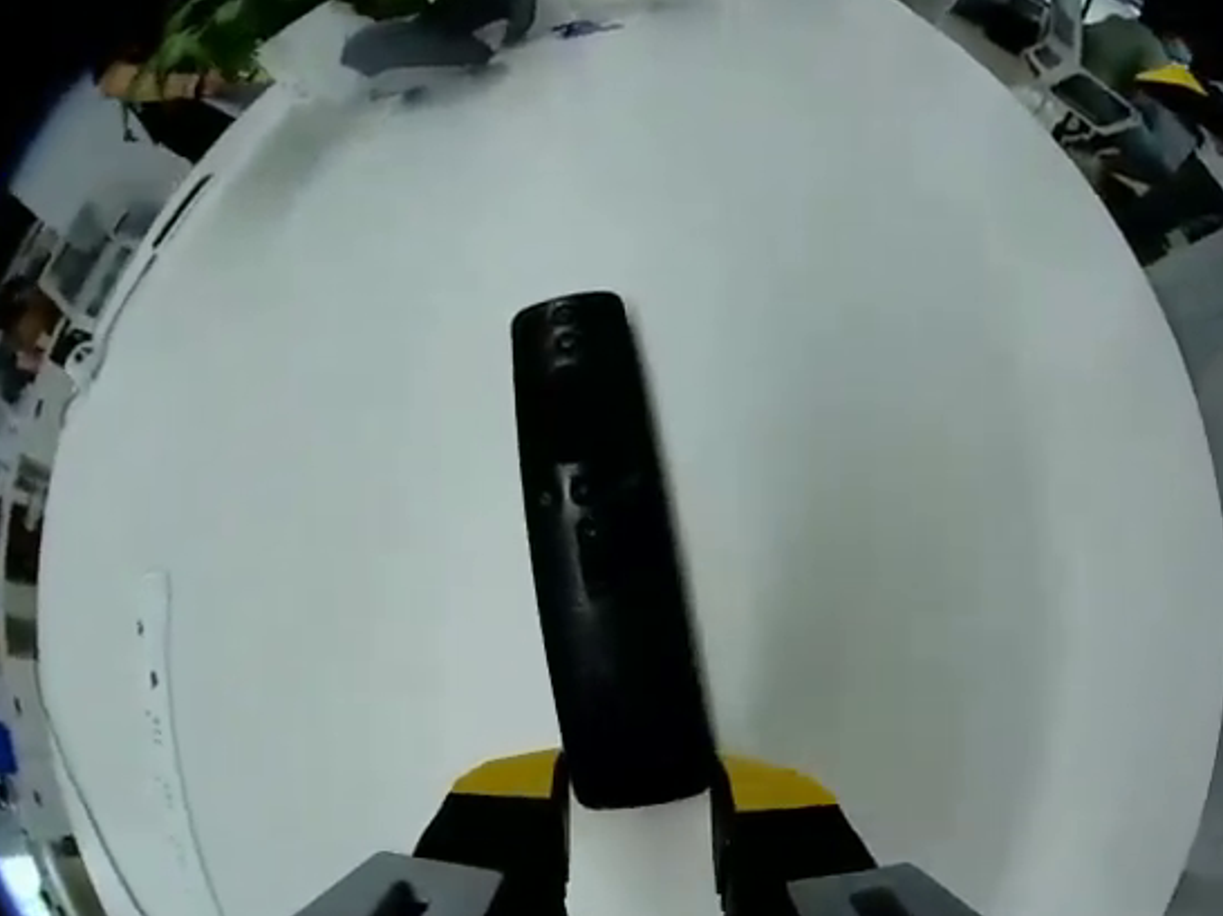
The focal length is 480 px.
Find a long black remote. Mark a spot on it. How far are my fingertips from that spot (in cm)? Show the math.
Where the fingertips would meet: at (641, 702), depth ≈ 12.4 cm
Long black remote: at (632, 715), depth ≈ 10.7 cm
Forward = object depth - fingertip depth = 10.7 - 12.4 = -1.7 cm
Right of the fingertips ≈ -0.2 cm
Down from the fingertips ≈ -0.4 cm
Total distance = √(forward² + right² + down²) = √((-1.7)² + (-0.2)² + (-0.4)²) = 1.8 cm
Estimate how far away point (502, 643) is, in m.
0.133
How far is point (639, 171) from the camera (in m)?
0.166
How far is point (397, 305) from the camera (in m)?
0.163
